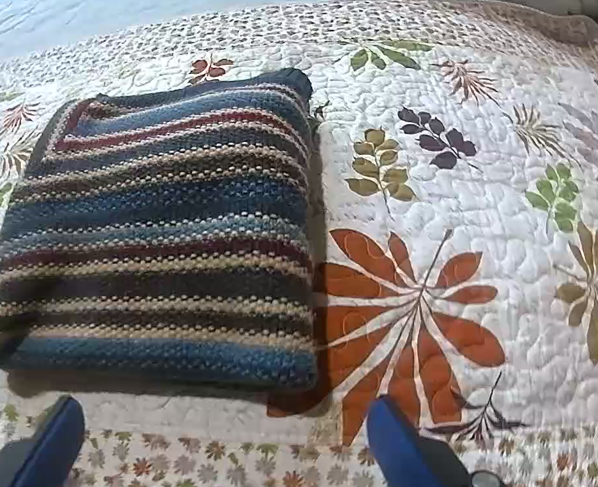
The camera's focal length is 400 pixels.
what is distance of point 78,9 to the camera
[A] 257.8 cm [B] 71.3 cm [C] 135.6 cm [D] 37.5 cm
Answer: [B] 71.3 cm
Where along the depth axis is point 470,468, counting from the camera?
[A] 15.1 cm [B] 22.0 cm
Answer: [B] 22.0 cm
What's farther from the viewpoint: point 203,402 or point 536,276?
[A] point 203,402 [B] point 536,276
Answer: [B] point 536,276
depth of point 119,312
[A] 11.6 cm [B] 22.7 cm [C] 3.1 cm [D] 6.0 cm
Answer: [B] 22.7 cm
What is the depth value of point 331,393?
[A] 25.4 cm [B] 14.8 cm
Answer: [A] 25.4 cm
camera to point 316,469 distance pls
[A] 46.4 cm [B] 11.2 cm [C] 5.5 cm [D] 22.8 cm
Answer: [D] 22.8 cm
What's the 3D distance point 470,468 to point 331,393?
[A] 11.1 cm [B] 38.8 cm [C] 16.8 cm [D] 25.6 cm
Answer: [A] 11.1 cm
